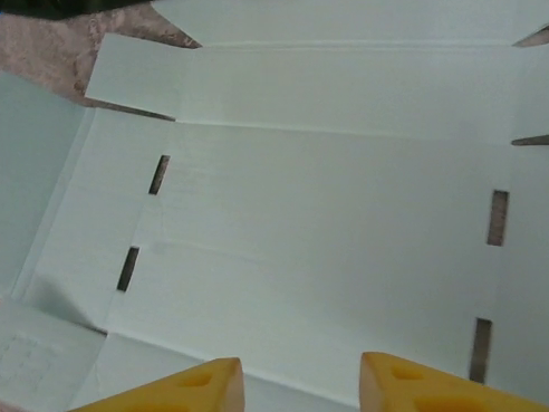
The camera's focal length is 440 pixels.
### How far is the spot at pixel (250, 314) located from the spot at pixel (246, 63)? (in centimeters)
11.6cm

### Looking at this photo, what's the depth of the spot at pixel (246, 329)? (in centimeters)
17.4cm

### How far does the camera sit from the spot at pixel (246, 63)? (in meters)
0.208m

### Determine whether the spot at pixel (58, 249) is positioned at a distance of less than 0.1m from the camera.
no

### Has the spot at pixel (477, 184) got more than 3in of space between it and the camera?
yes

